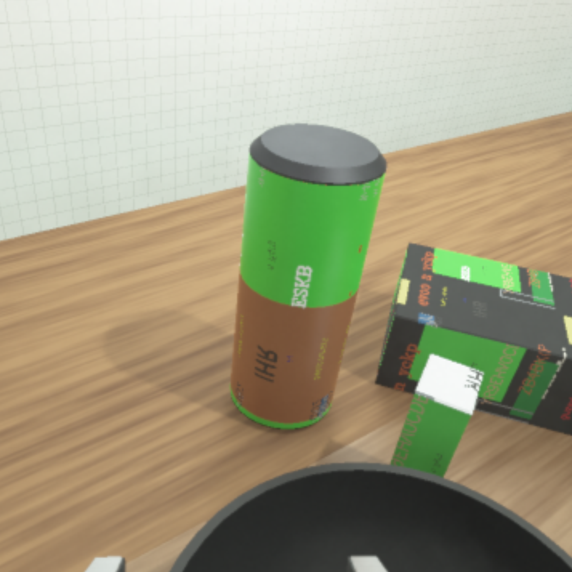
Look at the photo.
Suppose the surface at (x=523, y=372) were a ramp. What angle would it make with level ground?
90 degrees

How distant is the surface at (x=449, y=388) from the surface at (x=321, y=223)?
0.08 m

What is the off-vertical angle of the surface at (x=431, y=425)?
0 degrees

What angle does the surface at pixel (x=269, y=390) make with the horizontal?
90 degrees

